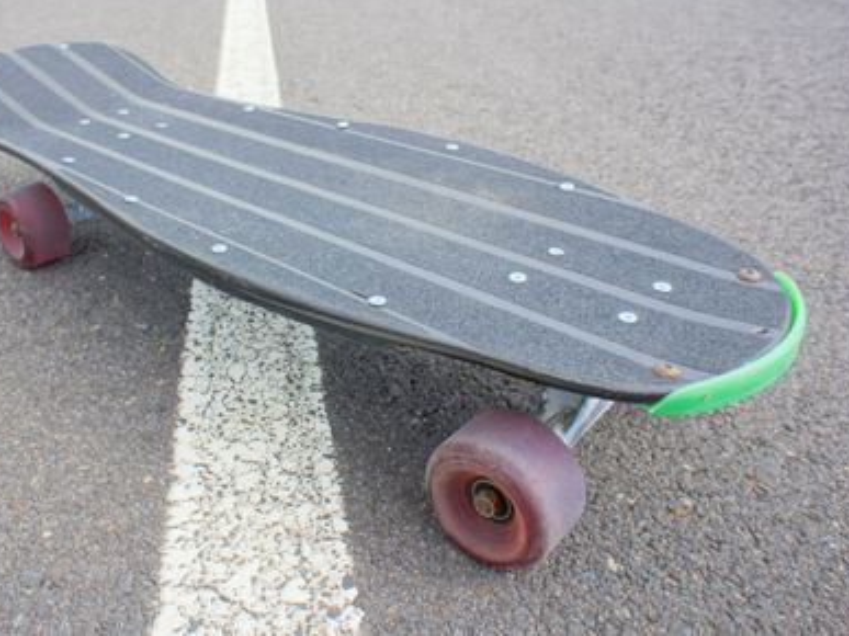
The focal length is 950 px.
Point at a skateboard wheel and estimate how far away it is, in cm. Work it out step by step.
Location: (505, 487)
Edges: (450, 437), (560, 538)
Span in the image = √((560 − 450)² + (538 − 437)²) = 149 px
Physical span ≈ 7.5 cm
Distance = focal length × physical span ÷ span in the image = 950 × 7.5 ÷ 149 = 47.8 cm
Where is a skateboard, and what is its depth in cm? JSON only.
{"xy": [395, 262], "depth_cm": 56.2}
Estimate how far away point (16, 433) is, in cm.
57.5
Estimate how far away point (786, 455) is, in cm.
54.1
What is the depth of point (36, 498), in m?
0.53
